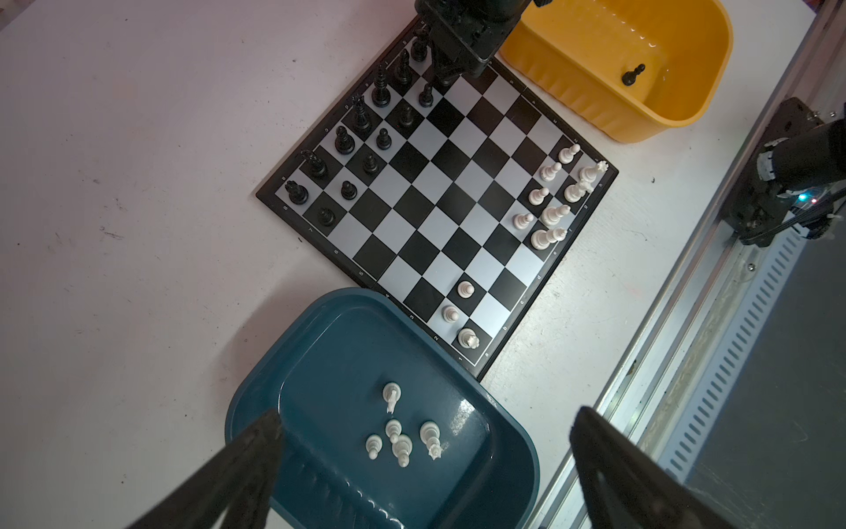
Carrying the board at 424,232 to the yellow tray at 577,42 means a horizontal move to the right in the frame.
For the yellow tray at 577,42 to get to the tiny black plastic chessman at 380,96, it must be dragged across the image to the left.
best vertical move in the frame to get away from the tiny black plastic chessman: down
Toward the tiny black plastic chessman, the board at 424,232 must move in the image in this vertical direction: up.
